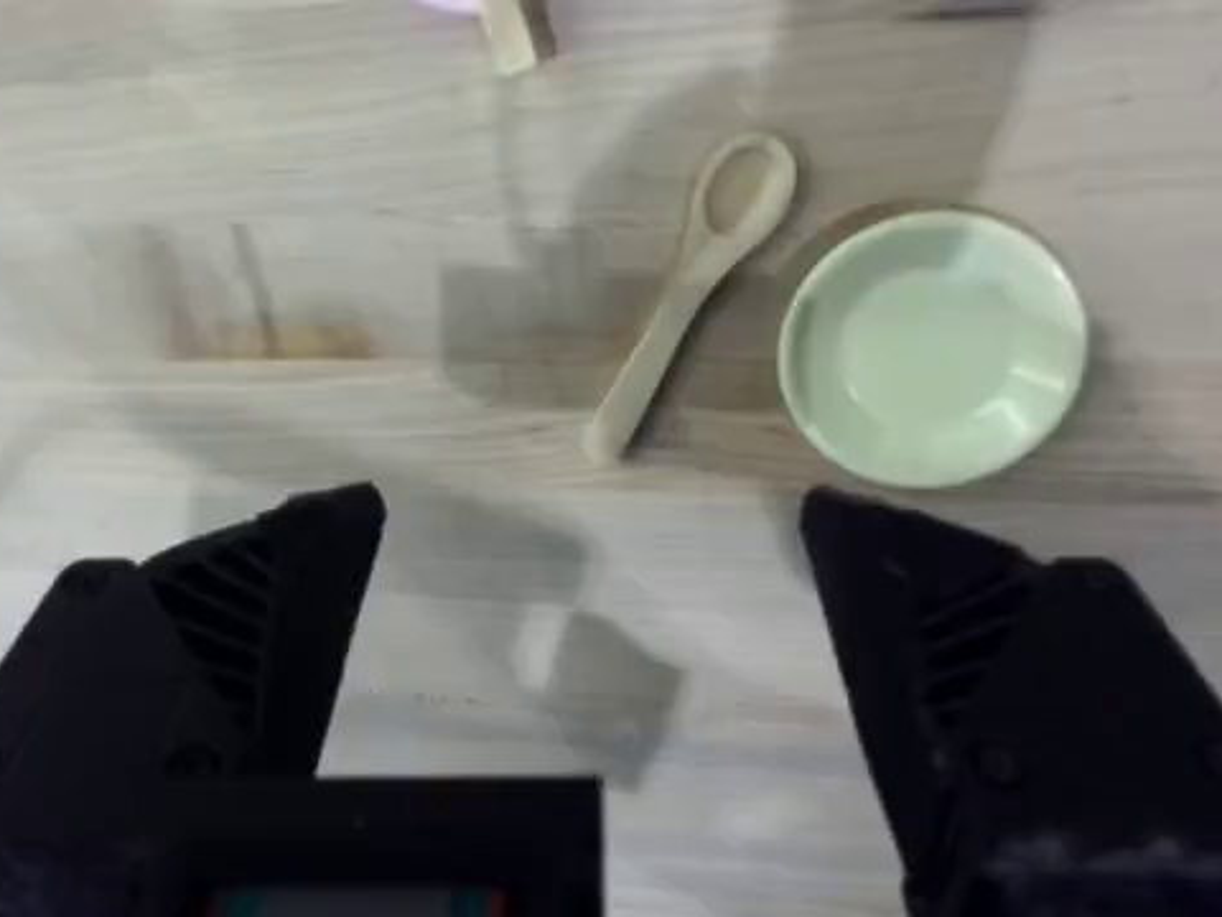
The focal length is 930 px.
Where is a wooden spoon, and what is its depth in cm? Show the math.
Location: (688, 289)
Endpoints: (587, 453), (777, 136)
Size in pixels = √((777 − 587)² + (453 − 136)²) = 370 px
Actual size ≈ 11.1 cm
Depth = focal length × actual size / size in pixels = 930 × 11.1 / 370 = 27.9 cm
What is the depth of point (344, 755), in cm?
38.9
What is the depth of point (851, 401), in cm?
27.6
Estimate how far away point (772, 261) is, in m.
0.269
